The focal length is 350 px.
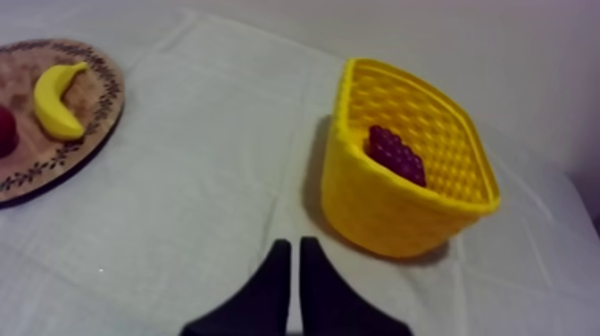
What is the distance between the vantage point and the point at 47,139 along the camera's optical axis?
0.287m

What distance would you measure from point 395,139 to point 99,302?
1.192 ft

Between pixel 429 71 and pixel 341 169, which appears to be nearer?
pixel 341 169

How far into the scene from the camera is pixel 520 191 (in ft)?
1.769

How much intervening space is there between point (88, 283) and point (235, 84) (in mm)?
329

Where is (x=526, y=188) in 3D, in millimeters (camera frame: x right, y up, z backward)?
(404, -35, -556)

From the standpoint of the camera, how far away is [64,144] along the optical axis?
29.0cm

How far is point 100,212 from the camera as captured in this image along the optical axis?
10.65 inches

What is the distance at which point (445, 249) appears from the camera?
1.250 feet

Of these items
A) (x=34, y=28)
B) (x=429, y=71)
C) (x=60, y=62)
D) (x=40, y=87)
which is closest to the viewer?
(x=40, y=87)

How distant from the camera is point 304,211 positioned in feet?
1.160

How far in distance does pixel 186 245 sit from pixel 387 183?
0.177 metres

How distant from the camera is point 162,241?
27.6 cm

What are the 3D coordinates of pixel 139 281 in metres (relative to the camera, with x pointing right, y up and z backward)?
(-0.136, -0.089, -0.244)

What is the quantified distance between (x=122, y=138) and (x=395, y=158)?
0.308m

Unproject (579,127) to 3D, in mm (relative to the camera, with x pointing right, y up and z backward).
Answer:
(623, 97, -622)

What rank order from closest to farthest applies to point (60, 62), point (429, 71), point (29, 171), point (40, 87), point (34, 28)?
1. point (29, 171)
2. point (40, 87)
3. point (60, 62)
4. point (34, 28)
5. point (429, 71)

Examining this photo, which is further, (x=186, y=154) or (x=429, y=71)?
(x=429, y=71)

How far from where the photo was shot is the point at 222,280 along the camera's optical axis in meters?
0.272

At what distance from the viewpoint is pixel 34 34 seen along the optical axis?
41.1 centimetres

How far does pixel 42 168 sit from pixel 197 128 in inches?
7.23

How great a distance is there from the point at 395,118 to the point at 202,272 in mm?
323

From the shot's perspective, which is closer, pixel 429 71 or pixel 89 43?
pixel 89 43
